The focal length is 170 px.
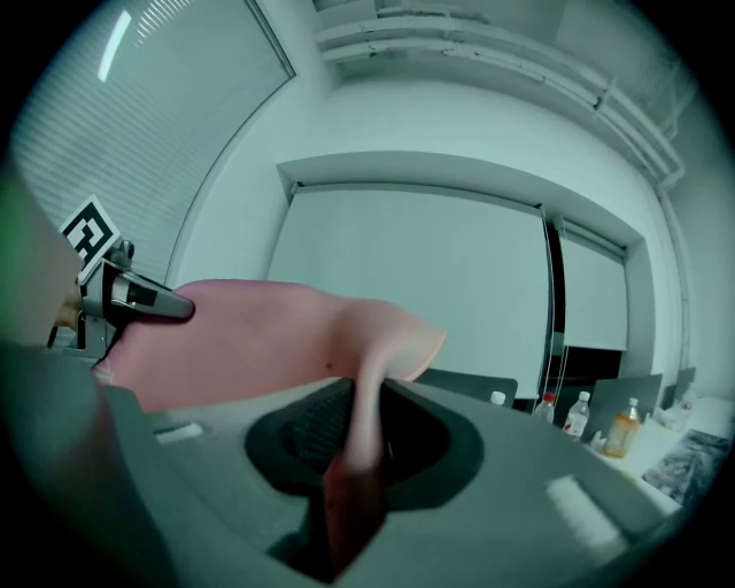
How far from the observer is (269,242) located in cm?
78.5

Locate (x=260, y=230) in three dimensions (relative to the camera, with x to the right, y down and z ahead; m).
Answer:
(-0.519, -0.295, 0.715)

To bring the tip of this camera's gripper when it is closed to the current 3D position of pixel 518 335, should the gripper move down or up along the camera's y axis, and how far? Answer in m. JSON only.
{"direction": "down", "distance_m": 0.113}

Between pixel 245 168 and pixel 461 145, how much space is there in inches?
35.87

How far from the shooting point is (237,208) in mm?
573

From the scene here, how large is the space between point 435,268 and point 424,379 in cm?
40.5

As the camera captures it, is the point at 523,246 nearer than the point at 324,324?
No

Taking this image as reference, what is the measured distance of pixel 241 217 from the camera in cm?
60.6

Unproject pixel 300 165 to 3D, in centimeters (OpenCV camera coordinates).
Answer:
(-34.3, -62.7, 71.1)

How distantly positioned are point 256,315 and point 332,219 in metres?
0.68

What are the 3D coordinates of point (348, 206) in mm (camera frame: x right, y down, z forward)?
(-98, -398, 744)

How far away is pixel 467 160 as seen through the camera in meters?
0.53

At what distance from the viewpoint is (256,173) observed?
0.61 meters

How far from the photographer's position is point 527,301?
54.2 cm

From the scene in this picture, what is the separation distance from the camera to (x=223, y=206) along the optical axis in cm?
51.1

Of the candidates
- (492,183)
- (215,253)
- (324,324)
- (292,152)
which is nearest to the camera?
(324,324)

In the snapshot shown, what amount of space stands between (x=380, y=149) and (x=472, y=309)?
2.399 feet

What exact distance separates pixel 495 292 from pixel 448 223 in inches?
13.04

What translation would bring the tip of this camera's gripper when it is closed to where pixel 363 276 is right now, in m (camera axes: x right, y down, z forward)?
(-0.018, -0.117, 0.570)

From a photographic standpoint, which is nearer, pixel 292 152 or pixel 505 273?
pixel 505 273

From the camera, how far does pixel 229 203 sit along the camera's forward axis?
532mm

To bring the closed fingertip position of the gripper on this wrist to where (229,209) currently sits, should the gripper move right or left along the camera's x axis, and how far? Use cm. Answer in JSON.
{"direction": "left", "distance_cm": 55.4}

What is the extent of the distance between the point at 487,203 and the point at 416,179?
33.8 centimetres

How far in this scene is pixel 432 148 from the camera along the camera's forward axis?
555mm

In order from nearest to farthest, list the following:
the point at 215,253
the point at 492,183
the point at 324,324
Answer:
the point at 324,324 → the point at 215,253 → the point at 492,183

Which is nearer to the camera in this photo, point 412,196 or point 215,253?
point 215,253

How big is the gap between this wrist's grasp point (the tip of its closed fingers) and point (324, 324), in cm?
7.4
